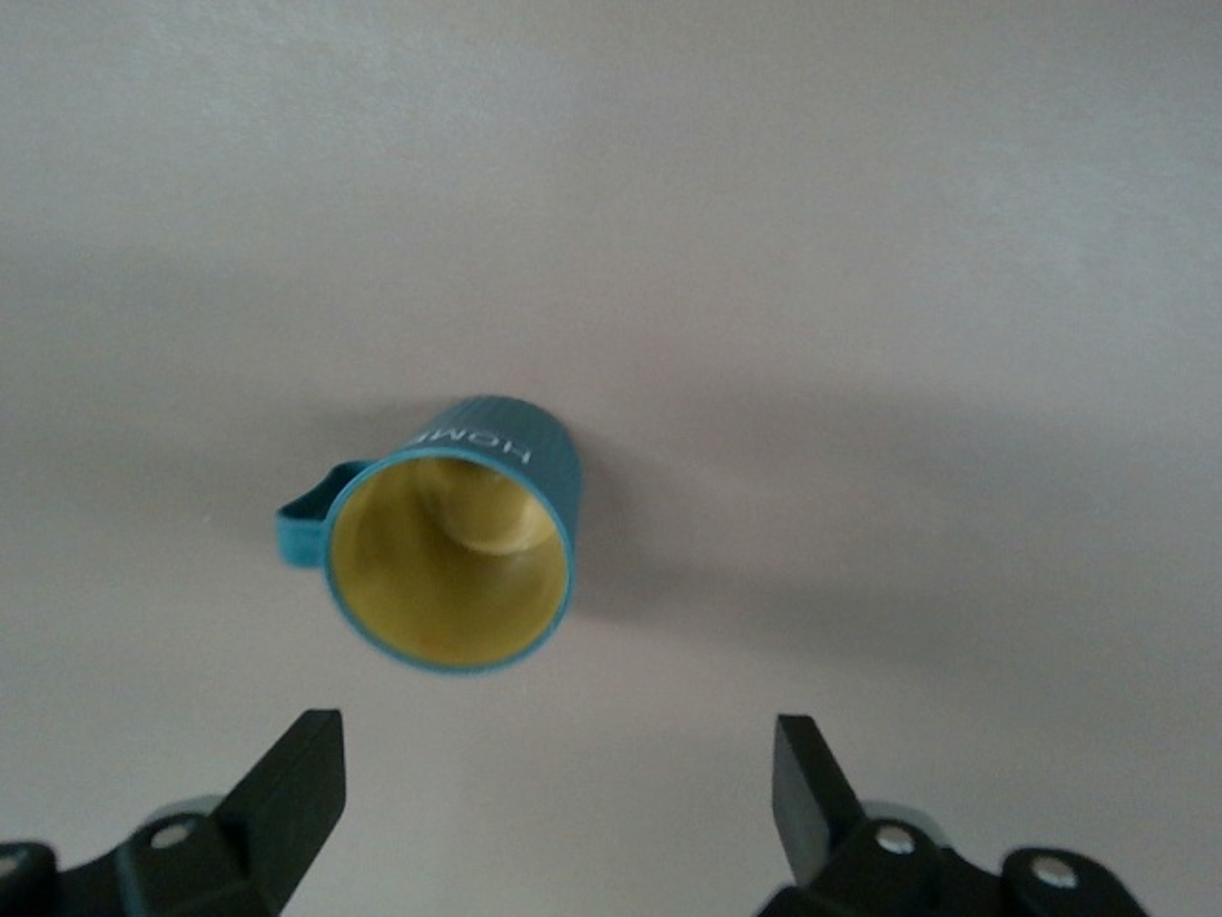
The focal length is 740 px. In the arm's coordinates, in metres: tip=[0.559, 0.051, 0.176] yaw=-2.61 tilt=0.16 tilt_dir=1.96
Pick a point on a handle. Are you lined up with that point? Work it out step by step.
Handle: at (298, 520)
Going straight down, the gripper lands at: (596, 486)
Error right in the picture ~ -0.101 m
Error up in the picture ~ 0.013 m (measured parallel to the ground, though from here the point appears below the landing spot)
Picture right, in the arm's axes = (cos(yaw), sin(yaw)) = (cos(-2.61), sin(-2.61)) = (-0.862, -0.507)
Picture up, in the arm's axes = (-sin(yaw), cos(yaw)) = (0.507, -0.862)
Move = error right * picture right + error up * picture up = -0.101 * (-0.862, -0.507) + 0.013 * (0.507, -0.862) = (0.094, 0.040) m
New position = tip + move = (0.559, 0.051) + (0.094, 0.040) = (0.653, 0.091) m
Distance to move = sqrt(0.094**2 + 0.040**2) = 0.102 m
Lined up (within 0.02 m)? 0.102 >= 0.02, so no
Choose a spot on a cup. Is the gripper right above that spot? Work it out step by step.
Cup: at (440, 539)
Going straight down, the gripper lands at: (596, 486)
Error right in the picture ~ -0.070 m
Error up in the picture ~ -0.021 m
Picture right, in the arm's axes = (cos(yaw), sin(yaw)) = (cos(-2.61), sin(-2.61)) = (-0.862, -0.507)
Picture up, in the arm's axes = (-sin(yaw), cos(yaw)) = (0.507, -0.862)
Move = error right * picture right + error up * picture up = -0.070 * (-0.862, -0.507) + (-0.021) * (0.507, -0.862) = (0.050, 0.054) m
New position = tip + move = (0.559, 0.051) + (0.050, 0.054) = (0.609, 0.105) m
Distance to move = sqrt(0.050**2 + 0.054**2) = 0.074 m
Lined up (within 0.02 m)? 0.074 >= 0.02, so no
